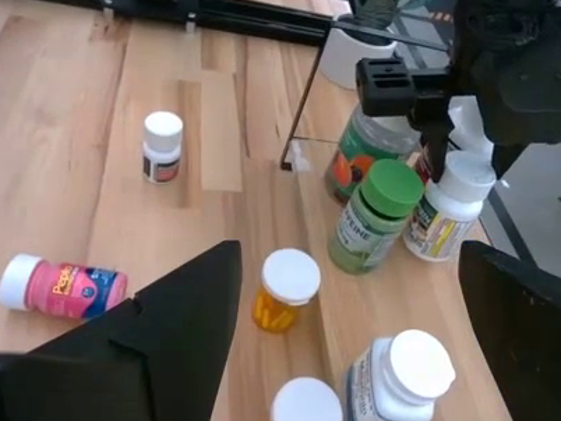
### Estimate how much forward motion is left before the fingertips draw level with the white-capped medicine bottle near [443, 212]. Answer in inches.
9.5 inches

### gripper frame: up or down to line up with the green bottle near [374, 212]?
down

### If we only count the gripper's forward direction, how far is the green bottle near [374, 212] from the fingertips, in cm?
21.0 centimetres

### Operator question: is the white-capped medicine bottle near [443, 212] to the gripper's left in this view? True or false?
false

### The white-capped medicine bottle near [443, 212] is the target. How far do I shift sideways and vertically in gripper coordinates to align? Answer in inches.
right: 3.7 inches, down: 3.9 inches

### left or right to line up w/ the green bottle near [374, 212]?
right

